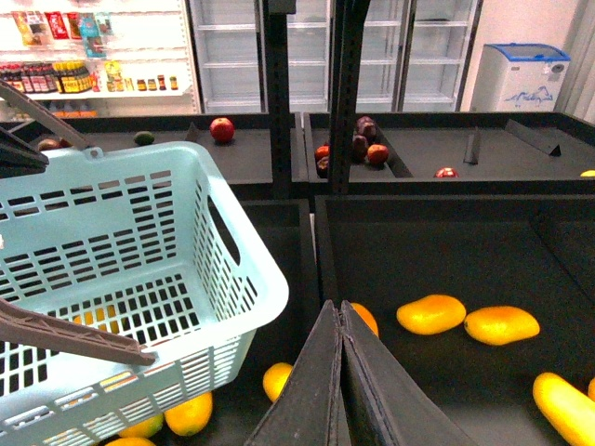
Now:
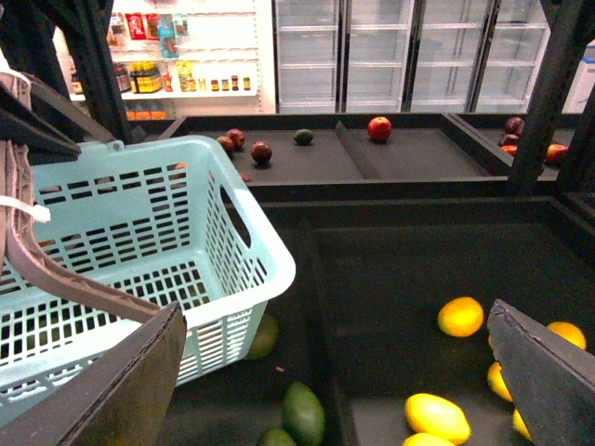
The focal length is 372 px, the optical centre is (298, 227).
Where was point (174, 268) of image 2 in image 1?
[159, 282]
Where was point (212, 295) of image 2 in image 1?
[199, 310]
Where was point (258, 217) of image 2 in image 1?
[247, 230]
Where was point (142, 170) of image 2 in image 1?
[123, 179]
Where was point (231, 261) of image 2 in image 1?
[220, 277]
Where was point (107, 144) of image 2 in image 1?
[84, 151]
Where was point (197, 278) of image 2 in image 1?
[184, 292]
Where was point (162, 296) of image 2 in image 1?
[145, 313]
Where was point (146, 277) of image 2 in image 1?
[129, 291]
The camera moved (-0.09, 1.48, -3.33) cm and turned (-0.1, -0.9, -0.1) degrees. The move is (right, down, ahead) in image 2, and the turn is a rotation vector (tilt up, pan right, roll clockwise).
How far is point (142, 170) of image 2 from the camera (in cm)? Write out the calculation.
Same point in image 1: (123, 179)
Lens distortion: small
Corrected for the turn = (123, 179) rotated by (0.1, 0.9, 0.1) degrees = (130, 178)
Parallax in x = 130 - 142 = -12 px
Pixels from centre = 130 - 298 = -168 px
Depth = (focal length × move right - pixels from centre × move ahead) / parallax = (372 × (-0.09) - (-168) × (-3.33)) / (-12) = (-33.48 - 559.44) / (-12) = -592.92 / (-12) = 49.4 cm
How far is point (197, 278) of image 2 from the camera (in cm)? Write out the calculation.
Same point in image 1: (184, 292)
Lens distortion: small
Corrected for the turn = (184, 292) rotated by (0.1, 0.9, 0.1) degrees = (190, 291)
Parallax in y = 291 - 278 = 13 px
Pixels from centre = 291 - 227 = 64 px
Depth = (focal length × move down - pixels from centre × move ahead) / parallax = (372 × 1.48 - 64 × (-3.33)) / 13 = (550.56 - (-213.12)) / 13 = 763.68 / 13 = 58.7 cm
